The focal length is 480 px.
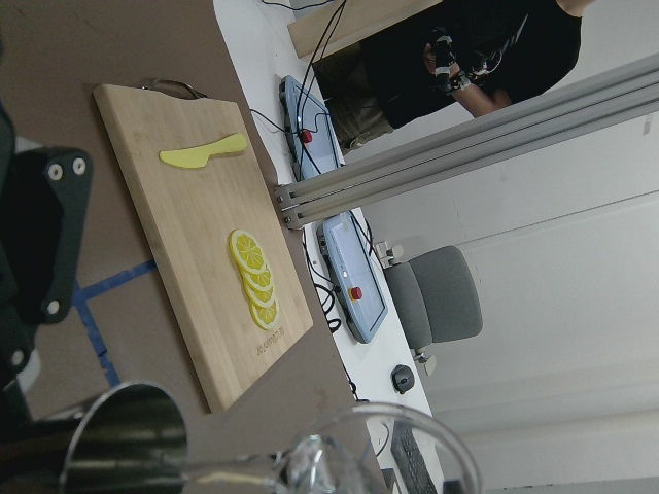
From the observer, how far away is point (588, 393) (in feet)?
7.454

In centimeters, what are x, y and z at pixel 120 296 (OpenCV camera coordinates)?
(-18.0, 4.4, 40.8)

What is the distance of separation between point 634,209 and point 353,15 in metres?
1.787

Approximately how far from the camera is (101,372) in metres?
0.373

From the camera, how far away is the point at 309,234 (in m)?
1.033

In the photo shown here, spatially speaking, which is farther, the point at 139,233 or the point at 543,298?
the point at 543,298

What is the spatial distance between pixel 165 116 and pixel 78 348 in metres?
0.256

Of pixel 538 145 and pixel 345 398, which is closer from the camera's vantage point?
pixel 538 145

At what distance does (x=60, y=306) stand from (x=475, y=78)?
130.2cm

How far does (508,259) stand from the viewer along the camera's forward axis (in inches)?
99.34

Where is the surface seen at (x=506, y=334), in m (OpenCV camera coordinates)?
(0.968, 0.496, 2.631)

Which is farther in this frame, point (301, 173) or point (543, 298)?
point (543, 298)

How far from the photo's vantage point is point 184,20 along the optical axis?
62.1 cm

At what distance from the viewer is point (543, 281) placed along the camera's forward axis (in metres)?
2.491

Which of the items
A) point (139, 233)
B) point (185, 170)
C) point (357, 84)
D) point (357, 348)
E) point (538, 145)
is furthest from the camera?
point (357, 84)

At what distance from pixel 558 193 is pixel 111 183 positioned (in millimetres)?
2344

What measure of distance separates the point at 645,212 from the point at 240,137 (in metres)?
2.295

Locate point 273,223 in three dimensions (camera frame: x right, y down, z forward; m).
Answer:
(-0.078, -0.029, 0.650)

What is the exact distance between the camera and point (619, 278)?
236.5 cm

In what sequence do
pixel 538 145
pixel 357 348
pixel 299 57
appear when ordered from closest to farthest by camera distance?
pixel 538 145, pixel 357 348, pixel 299 57

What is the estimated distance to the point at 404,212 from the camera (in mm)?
2643

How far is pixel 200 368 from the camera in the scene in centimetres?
46.2

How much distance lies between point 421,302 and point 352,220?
3.695ft
